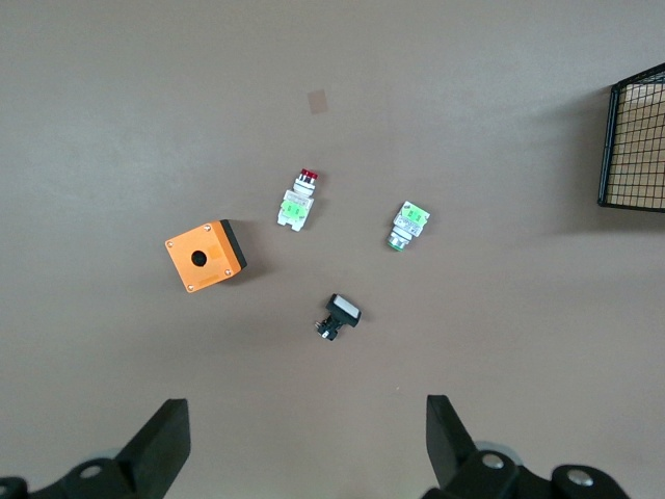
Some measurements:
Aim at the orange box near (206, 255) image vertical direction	up
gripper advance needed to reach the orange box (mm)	370
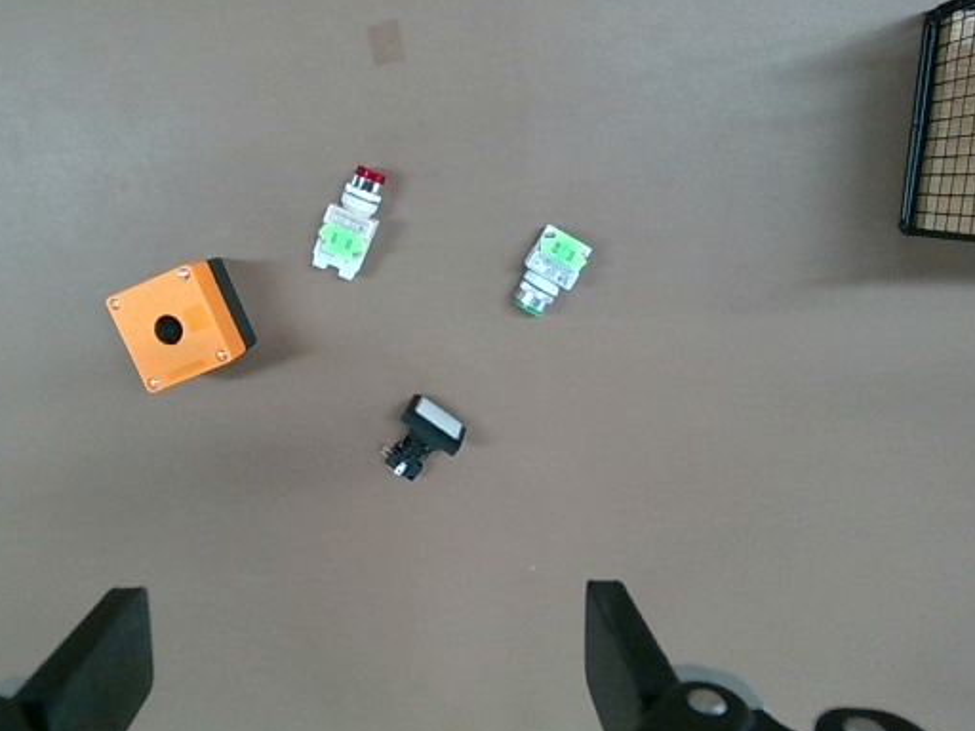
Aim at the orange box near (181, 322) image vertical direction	up
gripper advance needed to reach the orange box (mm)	370
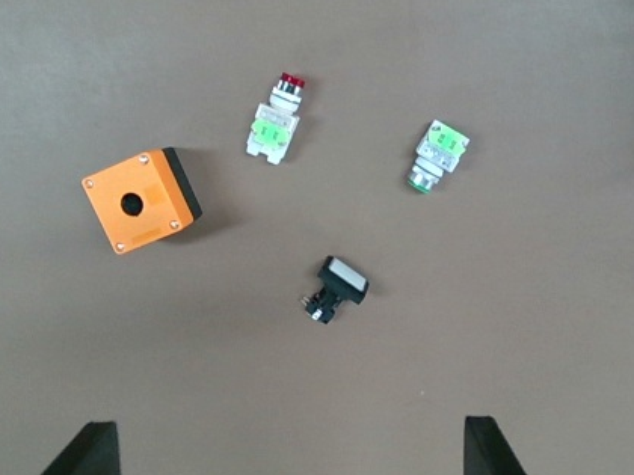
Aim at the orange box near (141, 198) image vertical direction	up
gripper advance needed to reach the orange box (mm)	378
